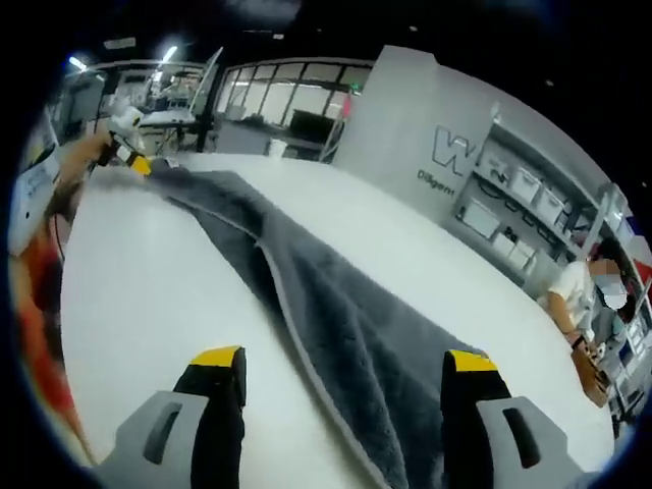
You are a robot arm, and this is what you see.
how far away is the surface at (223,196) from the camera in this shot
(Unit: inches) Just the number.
14
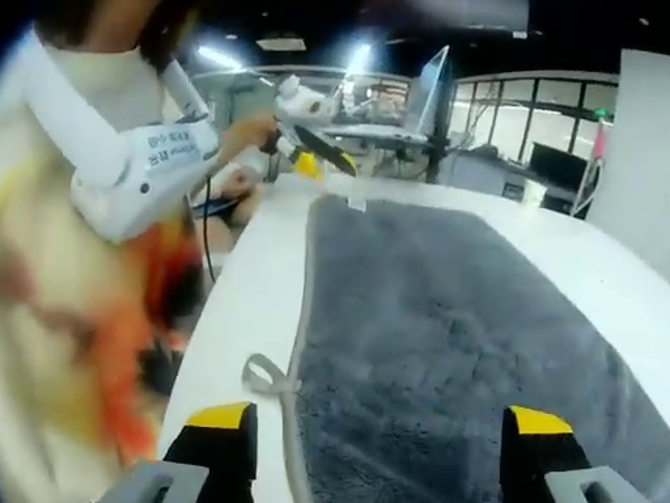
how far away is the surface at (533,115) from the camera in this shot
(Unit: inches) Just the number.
124
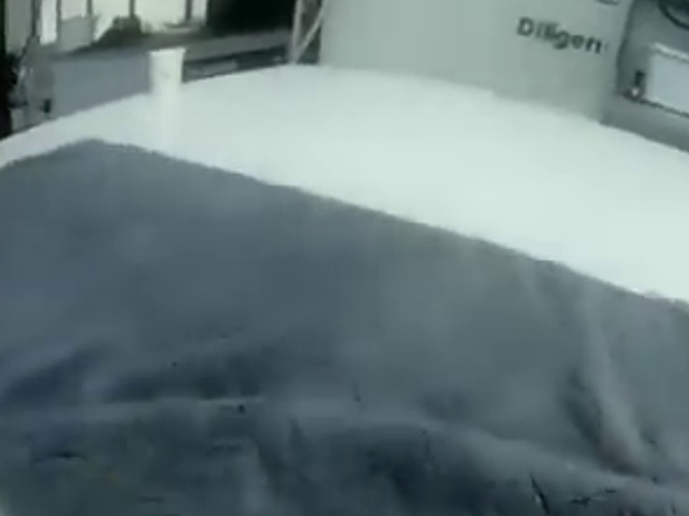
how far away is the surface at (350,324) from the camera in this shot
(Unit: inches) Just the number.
10
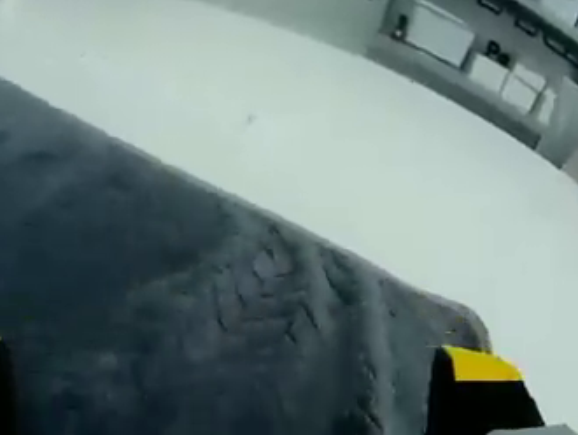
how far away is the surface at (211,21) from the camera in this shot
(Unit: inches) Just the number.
27
